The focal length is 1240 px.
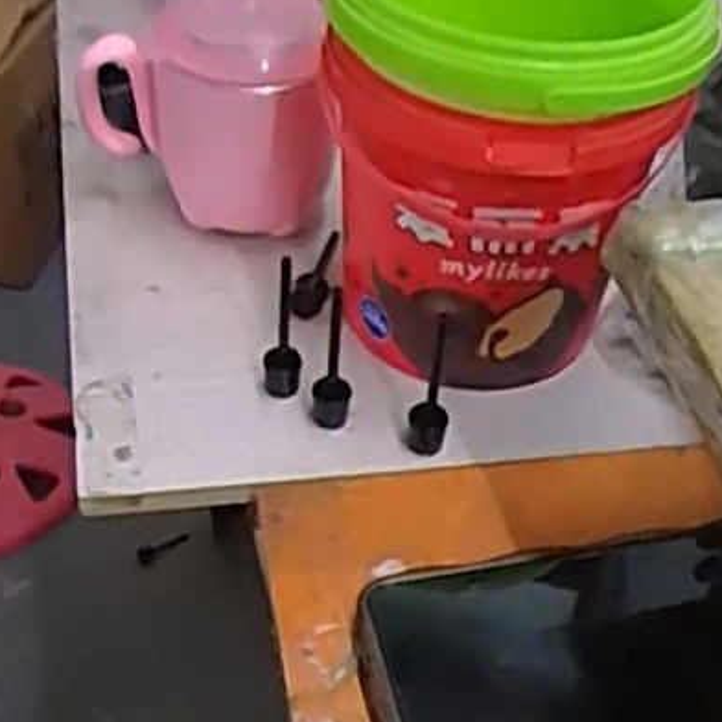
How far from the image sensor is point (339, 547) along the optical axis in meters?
0.433

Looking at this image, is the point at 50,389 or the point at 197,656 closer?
the point at 197,656

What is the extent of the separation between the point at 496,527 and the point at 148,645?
0.895 meters

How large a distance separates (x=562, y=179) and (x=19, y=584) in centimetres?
101.2

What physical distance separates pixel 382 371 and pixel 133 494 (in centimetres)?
10.9

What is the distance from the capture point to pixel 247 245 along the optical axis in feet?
1.837

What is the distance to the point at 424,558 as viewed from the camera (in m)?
0.425

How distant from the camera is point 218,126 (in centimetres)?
52.5

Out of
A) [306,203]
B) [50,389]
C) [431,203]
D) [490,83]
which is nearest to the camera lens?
[490,83]

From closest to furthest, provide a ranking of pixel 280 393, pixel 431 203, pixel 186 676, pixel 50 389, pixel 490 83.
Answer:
pixel 490 83, pixel 431 203, pixel 280 393, pixel 186 676, pixel 50 389

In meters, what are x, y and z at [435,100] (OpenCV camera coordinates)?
(0.024, -0.085, 0.415)

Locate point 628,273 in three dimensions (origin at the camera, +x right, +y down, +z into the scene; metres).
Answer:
(0.076, -0.025, 0.357)

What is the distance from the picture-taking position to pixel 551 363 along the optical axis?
1.655 feet

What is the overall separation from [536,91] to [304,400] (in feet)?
0.511

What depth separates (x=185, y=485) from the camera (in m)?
0.453

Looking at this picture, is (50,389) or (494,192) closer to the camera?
(494,192)

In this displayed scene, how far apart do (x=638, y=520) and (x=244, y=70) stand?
23.2 centimetres

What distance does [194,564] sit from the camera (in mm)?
1309

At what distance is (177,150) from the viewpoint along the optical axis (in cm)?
54.5

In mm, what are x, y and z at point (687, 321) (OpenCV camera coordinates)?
(87, -10, 332)

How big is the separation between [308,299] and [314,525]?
0.115m

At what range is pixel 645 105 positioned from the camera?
0.415 m

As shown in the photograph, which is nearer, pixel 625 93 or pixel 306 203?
pixel 625 93
